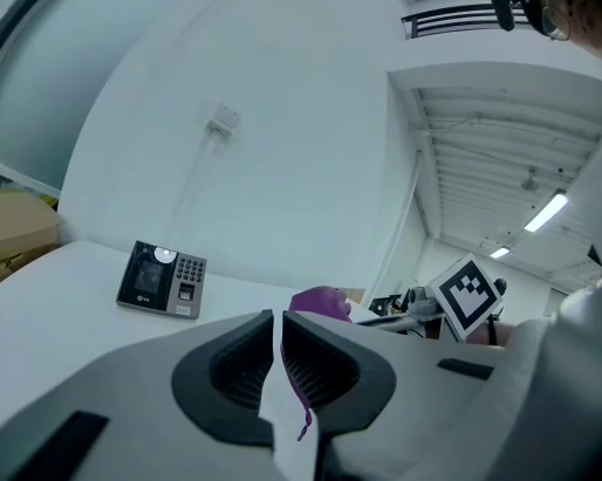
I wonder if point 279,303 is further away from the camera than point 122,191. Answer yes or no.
Yes.
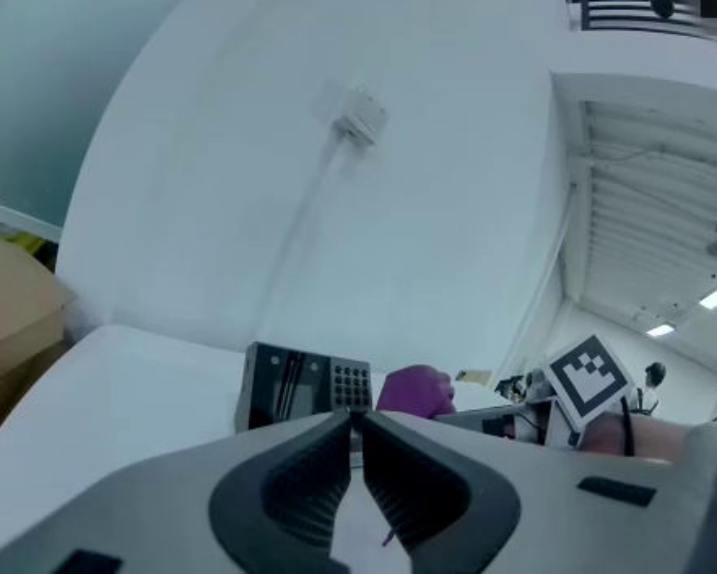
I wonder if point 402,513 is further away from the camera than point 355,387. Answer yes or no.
No.
